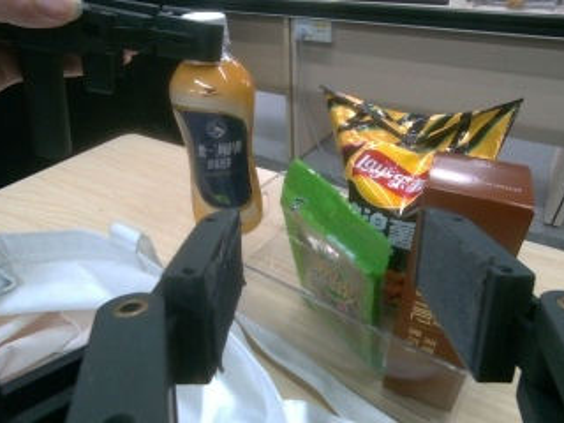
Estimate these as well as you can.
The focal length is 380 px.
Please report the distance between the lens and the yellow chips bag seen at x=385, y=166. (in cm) 29.0 centimetres
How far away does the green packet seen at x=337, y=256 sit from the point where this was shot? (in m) 0.264 metres
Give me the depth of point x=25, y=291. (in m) 0.317 metres
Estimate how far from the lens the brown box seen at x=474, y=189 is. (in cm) 18.9 centimetres
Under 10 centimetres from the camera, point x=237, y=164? nope
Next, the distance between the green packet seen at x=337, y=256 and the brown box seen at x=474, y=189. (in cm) 10.4 centimetres
